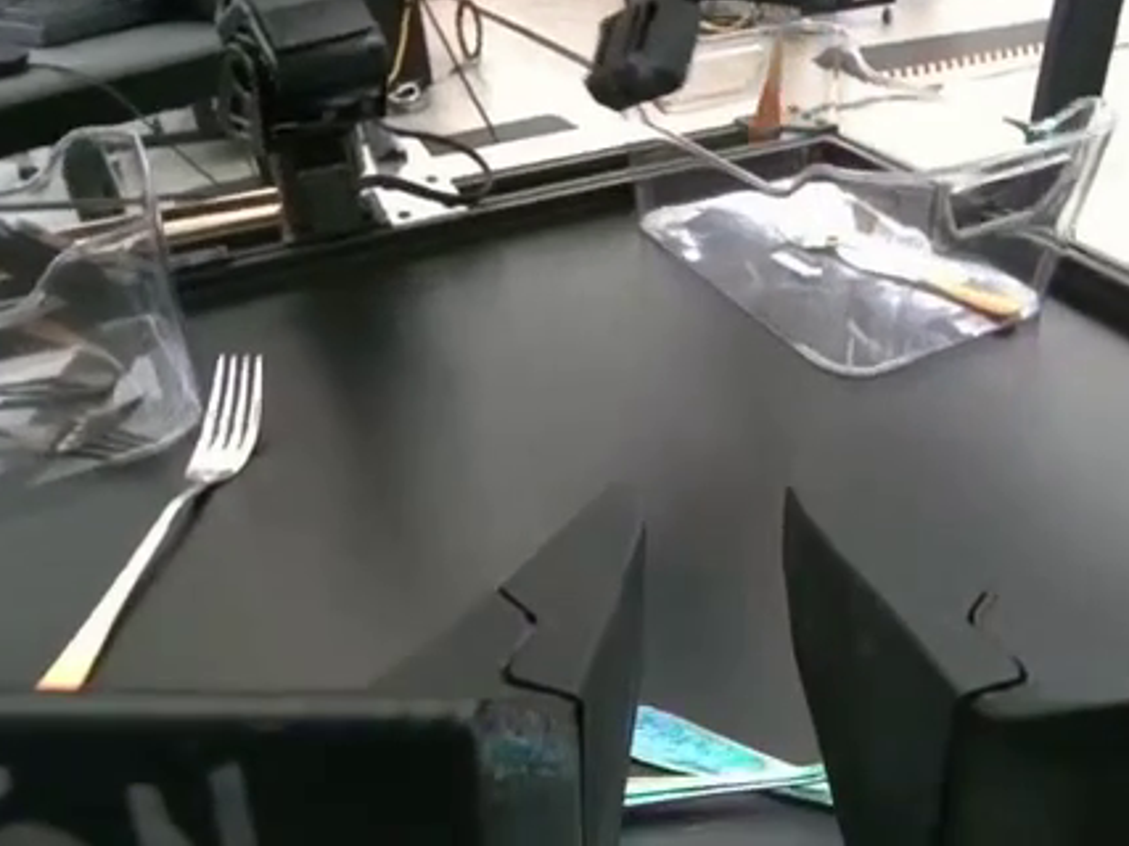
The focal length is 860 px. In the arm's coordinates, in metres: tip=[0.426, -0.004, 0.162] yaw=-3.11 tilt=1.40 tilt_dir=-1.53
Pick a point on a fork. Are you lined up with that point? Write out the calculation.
Fork: at (231, 426)
Where the gripper would land, going straight down: below the picture
Offset right in the picture ≈ -0.214 m
Offset up in the picture ≈ 0.256 m
Picture right, in the arm's axes = (cos(yaw), sin(yaw)) = (cos(-3.11), sin(-3.11)) = (-1.000, -0.032)
Picture up, in the arm's axes = (-sin(yaw), cos(yaw)) = (0.032, -1.000)
Move = offset right × picture right + offset up × picture up = -0.214 × (-1.000, -0.032) + 0.256 × (0.032, -1.000) = (0.222, -0.249) m
New position = tip + move = (0.426, -0.004) + (0.222, -0.249) = (0.648, -0.253) m
Distance to move = √(0.222² + (-0.249)²) = 0.334 m
Lined up (within 0.02 m)? 0.334 ≥ 0.02, so no
